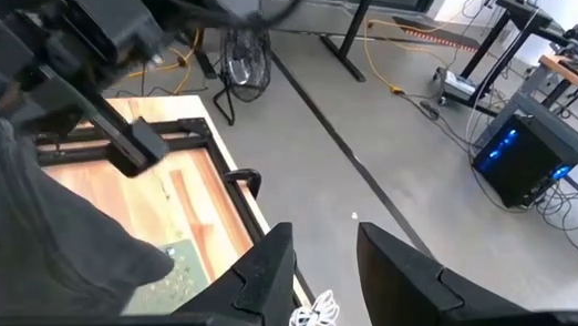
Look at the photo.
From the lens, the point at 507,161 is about 8.0 ft away.
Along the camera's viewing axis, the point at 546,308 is 6.1 ft out.
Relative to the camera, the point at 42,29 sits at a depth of 0.8 ft.
